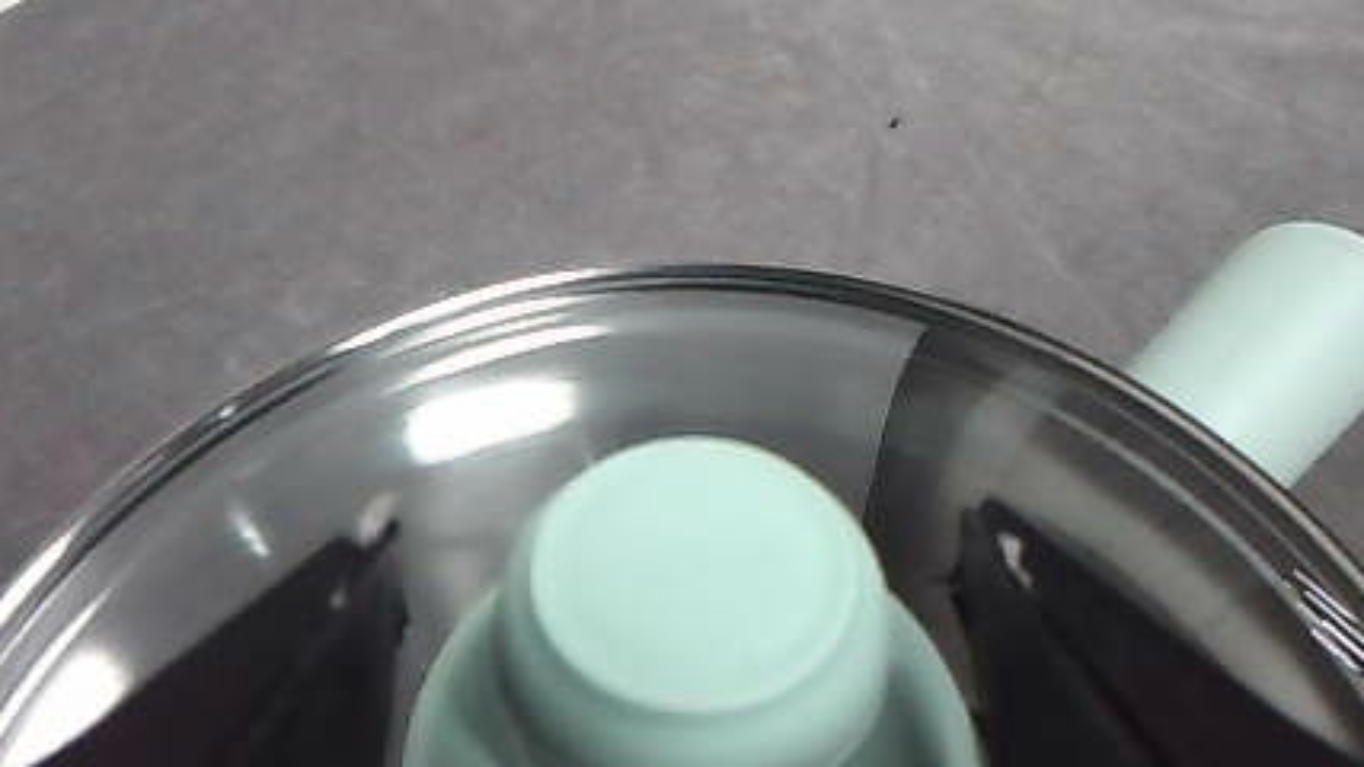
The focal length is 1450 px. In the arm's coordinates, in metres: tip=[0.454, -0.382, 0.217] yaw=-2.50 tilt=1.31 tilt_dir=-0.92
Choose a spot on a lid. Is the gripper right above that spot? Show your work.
Lid: pixel (924, 410)
Where the gripper would land: (694, 554)
Gap right in the image: about 0.028 m
Gap up in the image: about 0.052 m
Image right, in the arm's axes = (cos(yaw), sin(yaw)) = (cos(-2.50), sin(-2.50)) = (-0.801, -0.598)
Image up, in the arm's axes = (-sin(yaw), cos(yaw)) = (0.598, -0.801)
Move = gap right * image right + gap up * image up = 0.028 * (-0.801, -0.598) + 0.052 * (0.598, -0.801) = (0.009, -0.058) m
New position = tip + move = (0.454, -0.382) + (0.009, -0.058) = (0.463, -0.440) m
Distance to move = sqrt(0.009^2 + (-0.058)^2) = 0.059 m
Lined up (within 0.02 m)? 0.059 >= 0.02, so no
